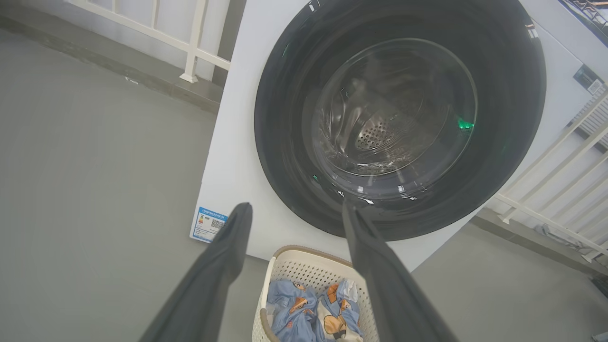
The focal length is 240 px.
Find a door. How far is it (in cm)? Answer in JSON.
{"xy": [285, 143], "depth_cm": 42.0}
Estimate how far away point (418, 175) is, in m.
0.511
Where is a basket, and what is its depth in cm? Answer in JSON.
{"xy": [304, 259], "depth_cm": 57.8}
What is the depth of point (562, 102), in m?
0.394
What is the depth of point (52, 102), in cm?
76.2
